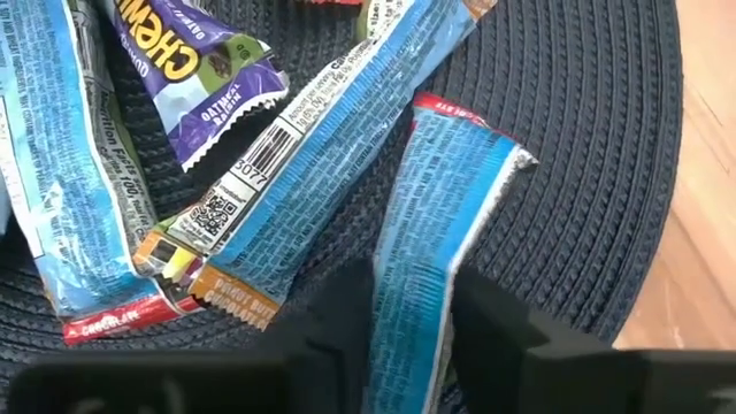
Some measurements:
Need depth of the longer blue bar seen at (334,173) from the camera.
A) 2.3 inches
B) 4.3 inches
B)
Depth reading at point (62,322)?
A) 4.1 inches
B) 2.7 inches
C) 1.7 inches
D) 1.1 inches
A)
Compute the depth of the light blue bar seen at (426,248) in camera coordinates.
A) 3.6 inches
B) 2.5 inches
C) 1.2 inches
D) 1.8 inches
A)
Depth reading at point (505,69)?
A) 19.3 inches
B) 4.9 inches
C) 38.3 inches
D) 9.8 inches
B)
Say the depth of point (381,270).
A) 1.8 inches
B) 3.7 inches
C) 0.9 inches
B)
Point (312,338) or point (636,144): which one is farther away from the camera?
A) point (636,144)
B) point (312,338)
A)
Point (450,235) is less than 4.5 inches from camera, true?
A) No
B) Yes
B)
How far is the light blue bar seen at (426,248) to the longer blue bar seen at (334,173)?
A) 1.0 inches
B) 1.4 inches
B)
